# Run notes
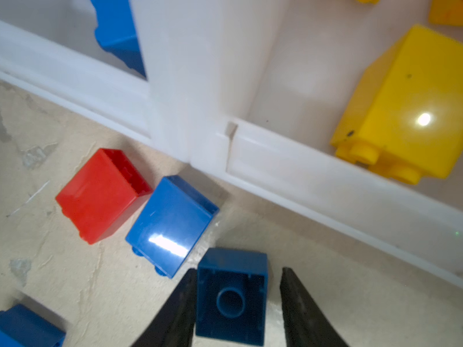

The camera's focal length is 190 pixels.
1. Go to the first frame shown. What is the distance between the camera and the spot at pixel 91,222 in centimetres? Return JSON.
{"answer_cm": 10.9}
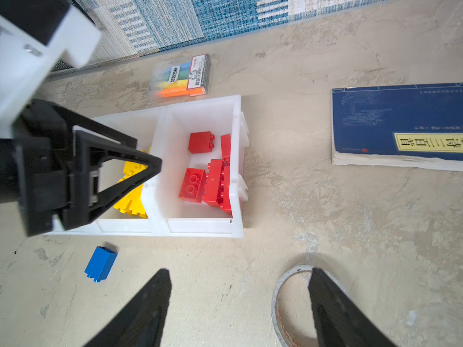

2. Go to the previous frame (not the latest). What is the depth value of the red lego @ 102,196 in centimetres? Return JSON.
{"answer_cm": 10.8}
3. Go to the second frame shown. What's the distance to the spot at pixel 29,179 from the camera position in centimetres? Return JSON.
{"answer_cm": 12.6}
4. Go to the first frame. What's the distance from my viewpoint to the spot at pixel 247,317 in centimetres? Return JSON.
{"answer_cm": 9.3}
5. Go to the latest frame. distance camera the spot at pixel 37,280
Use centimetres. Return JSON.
{"answer_cm": 36.0}
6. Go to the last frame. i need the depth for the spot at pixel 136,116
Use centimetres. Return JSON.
{"answer_cm": 32.6}
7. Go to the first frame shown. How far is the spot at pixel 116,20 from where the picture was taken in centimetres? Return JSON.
{"answer_cm": 8.1}
